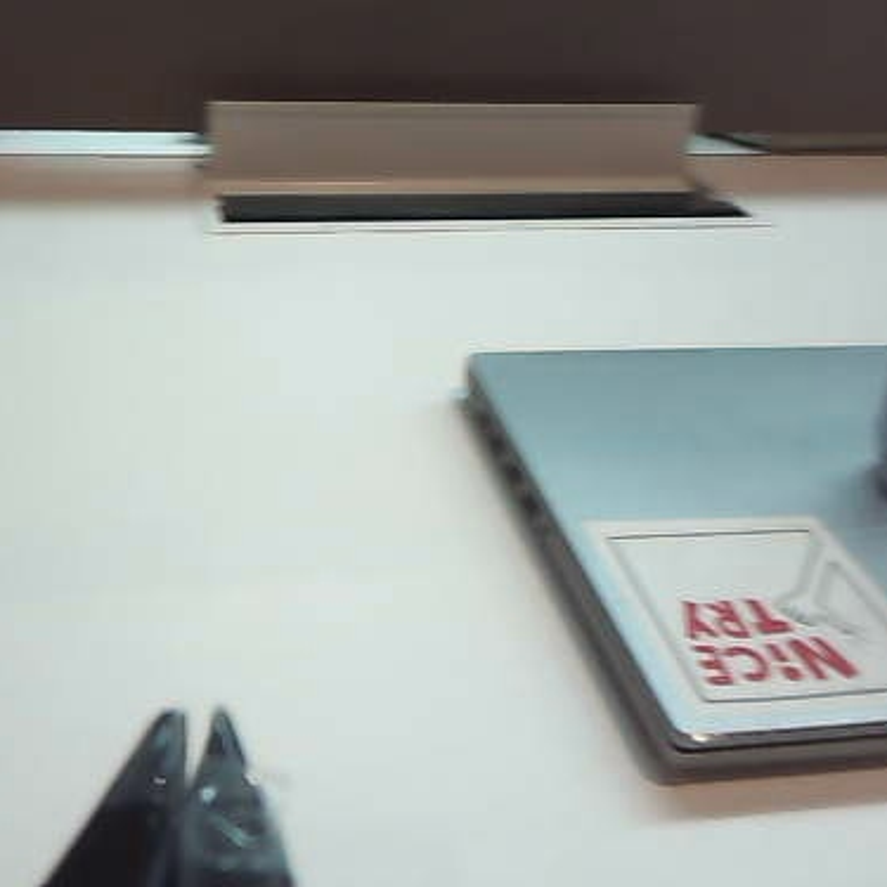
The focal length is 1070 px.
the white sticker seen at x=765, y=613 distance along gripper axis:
8 in
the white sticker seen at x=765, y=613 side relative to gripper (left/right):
right
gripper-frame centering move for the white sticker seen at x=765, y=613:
6 in to the right, 7 in down
